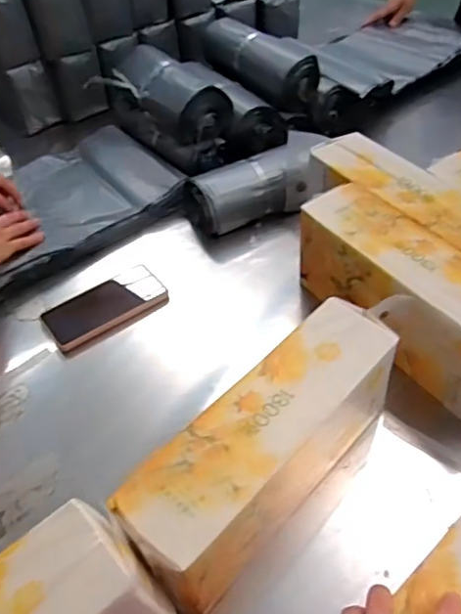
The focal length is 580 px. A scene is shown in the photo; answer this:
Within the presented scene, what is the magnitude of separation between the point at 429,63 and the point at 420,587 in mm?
1030

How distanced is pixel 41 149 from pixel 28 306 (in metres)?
0.48

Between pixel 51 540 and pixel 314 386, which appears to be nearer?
pixel 51 540

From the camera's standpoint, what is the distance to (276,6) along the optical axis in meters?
1.19

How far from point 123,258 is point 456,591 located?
0.62 meters

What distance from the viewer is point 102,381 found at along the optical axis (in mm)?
699

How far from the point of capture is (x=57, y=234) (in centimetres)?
90.2

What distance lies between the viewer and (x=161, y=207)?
912 mm

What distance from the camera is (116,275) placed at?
839 mm

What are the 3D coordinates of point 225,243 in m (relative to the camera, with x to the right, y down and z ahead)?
(-0.007, -0.096, 0.888)

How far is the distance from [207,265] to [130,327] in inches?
6.10

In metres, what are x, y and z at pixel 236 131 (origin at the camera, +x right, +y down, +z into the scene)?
(0.010, -0.286, 0.946)

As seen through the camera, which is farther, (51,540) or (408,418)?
(408,418)

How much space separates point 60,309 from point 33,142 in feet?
1.68

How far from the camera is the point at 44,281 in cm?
83.5

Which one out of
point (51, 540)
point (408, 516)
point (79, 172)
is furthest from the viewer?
point (79, 172)

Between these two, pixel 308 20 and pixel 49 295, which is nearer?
pixel 49 295

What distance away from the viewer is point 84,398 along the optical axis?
689mm

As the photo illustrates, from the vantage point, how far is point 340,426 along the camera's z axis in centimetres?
56.6

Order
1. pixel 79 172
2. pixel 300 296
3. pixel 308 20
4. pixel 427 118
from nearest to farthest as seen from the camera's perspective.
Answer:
1. pixel 300 296
2. pixel 79 172
3. pixel 427 118
4. pixel 308 20

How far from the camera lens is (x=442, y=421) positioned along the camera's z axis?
66.6cm

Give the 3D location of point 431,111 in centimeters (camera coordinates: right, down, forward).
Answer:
(39.7, -38.7, 115.0)

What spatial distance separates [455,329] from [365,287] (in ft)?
0.43
